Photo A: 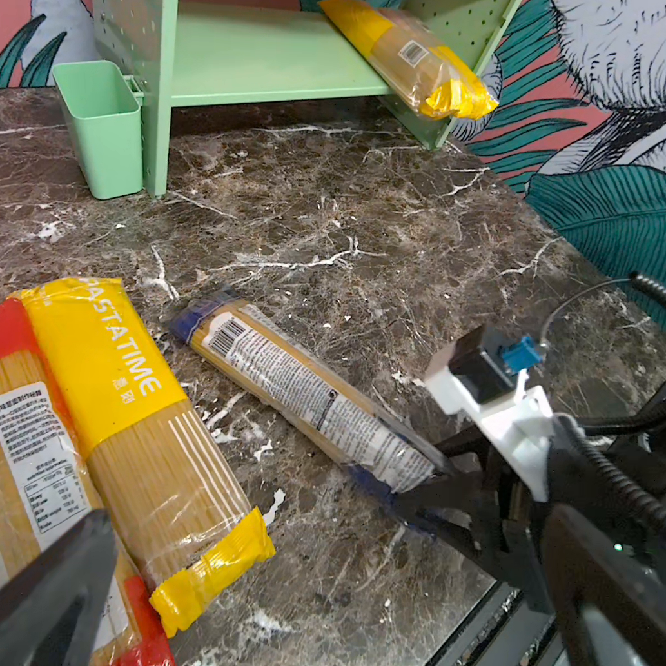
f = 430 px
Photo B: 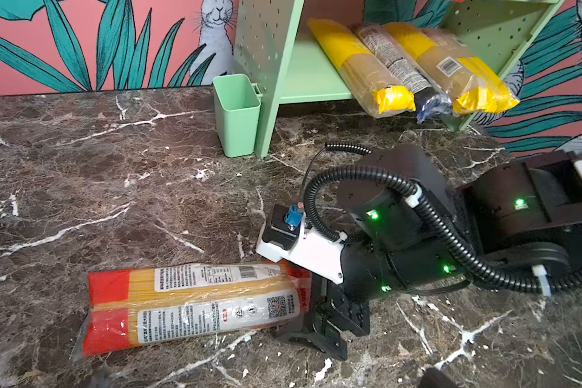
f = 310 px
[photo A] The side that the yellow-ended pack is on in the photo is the left.
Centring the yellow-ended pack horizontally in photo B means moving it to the left.
